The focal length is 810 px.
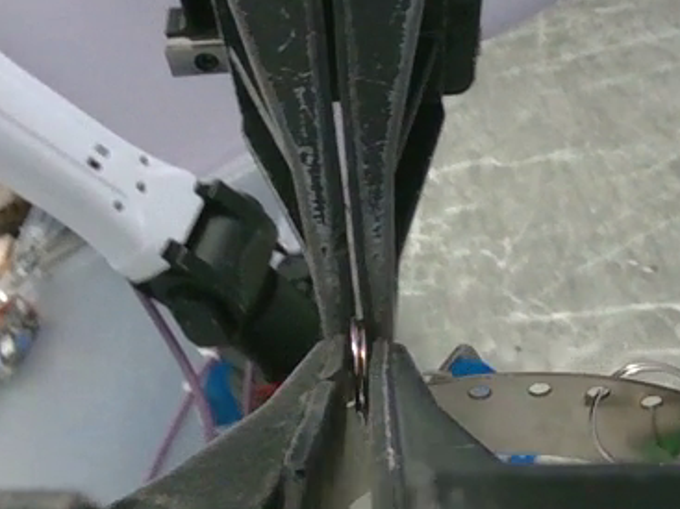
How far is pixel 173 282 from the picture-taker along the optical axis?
49.6cm

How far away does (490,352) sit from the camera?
0.492m

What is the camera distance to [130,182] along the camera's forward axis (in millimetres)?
479

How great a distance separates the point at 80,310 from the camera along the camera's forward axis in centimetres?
88.0

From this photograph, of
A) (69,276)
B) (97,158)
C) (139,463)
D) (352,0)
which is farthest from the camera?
(69,276)

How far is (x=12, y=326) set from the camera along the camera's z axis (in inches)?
34.83

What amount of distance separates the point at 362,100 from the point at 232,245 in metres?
0.366

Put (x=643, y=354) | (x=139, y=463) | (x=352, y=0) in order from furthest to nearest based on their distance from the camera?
(x=139, y=463) → (x=643, y=354) → (x=352, y=0)

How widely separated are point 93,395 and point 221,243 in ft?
1.063

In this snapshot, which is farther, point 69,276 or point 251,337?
point 69,276

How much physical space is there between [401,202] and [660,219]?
34.4 centimetres

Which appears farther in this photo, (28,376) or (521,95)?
(28,376)

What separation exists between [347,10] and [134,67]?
2.196ft

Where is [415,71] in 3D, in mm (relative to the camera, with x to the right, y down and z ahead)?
(16, -39, 169)

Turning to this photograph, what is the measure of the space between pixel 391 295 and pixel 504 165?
45.4 centimetres

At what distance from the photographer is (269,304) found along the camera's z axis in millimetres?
543

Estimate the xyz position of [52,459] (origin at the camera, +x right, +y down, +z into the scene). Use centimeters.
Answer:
(-25.6, 18.5, 73.6)

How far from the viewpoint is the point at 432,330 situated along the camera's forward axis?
53.5cm

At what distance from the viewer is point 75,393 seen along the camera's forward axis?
781 millimetres

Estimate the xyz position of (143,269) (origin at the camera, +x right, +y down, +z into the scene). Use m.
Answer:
(-0.117, 0.009, 0.490)

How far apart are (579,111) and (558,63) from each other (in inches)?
2.57

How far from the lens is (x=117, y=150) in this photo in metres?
0.481

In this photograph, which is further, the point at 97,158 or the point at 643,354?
the point at 97,158
